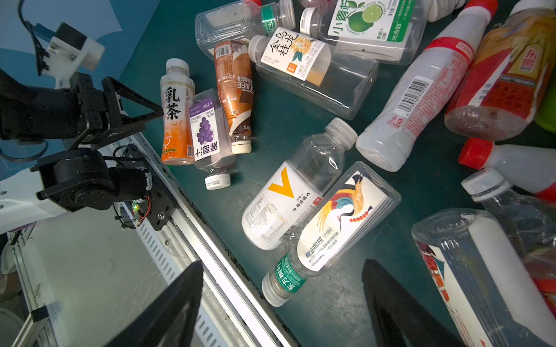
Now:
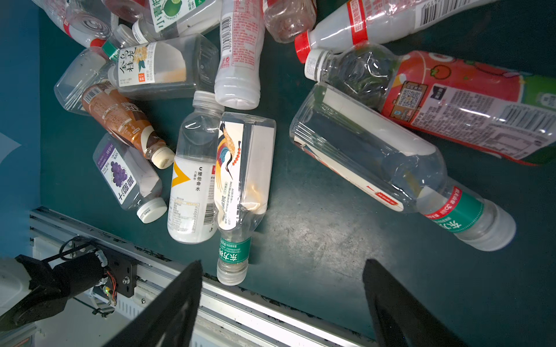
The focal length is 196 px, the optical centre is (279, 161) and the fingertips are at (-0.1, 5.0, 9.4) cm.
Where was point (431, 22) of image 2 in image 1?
out of view
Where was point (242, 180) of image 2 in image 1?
[351, 241]
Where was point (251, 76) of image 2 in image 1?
[408, 145]
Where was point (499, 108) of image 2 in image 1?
out of view
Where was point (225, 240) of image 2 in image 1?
[294, 270]
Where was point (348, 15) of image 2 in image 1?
out of view
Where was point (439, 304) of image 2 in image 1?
out of view
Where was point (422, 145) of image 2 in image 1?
out of view
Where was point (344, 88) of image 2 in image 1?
[512, 235]
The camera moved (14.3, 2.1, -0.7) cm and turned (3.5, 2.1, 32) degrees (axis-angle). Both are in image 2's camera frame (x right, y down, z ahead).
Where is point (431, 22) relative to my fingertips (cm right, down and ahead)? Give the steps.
In image 1: out of view, so can't triangulate
Estimated depth ≈ 17.7 cm
Right of the camera ≈ 13.8 cm
Down from the camera ≈ -11.8 cm
Offset = (right, down, depth) - fingertips = (13.8, -11.8, 17.7) - (-0.1, 5.0, 9.4) = (13.9, -16.8, 8.3) cm
Between the fingers? no
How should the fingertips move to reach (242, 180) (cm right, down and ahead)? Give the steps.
In image 1: (351, 241)
Lens distortion: small
Without the rotation = (351, 241) rotated by (-3.5, -2.1, -32) degrees = (379, 204)
Shift in x = 379 - 242 = 137 px
Pixels from centre = 379 - 279 = 100 px
Depth = (focal length × move right - pixels from centre × move ahead) / shift = (196 × 14.3 - 100 × (-0.7)) / 137 = (2802.8 - (-70)) / 137 = 2872.8 / 137 = 21.0 cm
Right of the camera = (x - centre x) × depth / focal length = (242 - 279) × 21.0 / 196 = -4.0 cm
Down from the camera = (y - centre y) × depth / focal length = (180 - 161) × 21.0 / 196 = 2.0 cm
Offset = (right, down, depth) - fingertips = (-4.0, 2.0, 21.0) - (-0.1, 5.0, 9.4) = (-3.9, -3.0, 11.6) cm
Between the fingers? no
